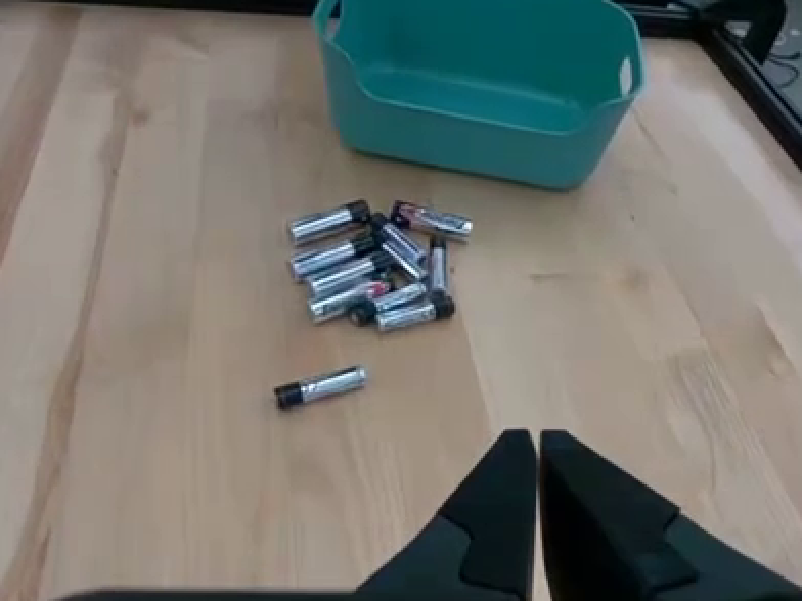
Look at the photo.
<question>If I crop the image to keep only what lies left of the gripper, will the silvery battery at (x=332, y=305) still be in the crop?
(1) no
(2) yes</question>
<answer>(2)</answer>
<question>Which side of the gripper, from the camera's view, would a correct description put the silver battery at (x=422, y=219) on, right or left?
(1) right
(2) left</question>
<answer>(2)</answer>
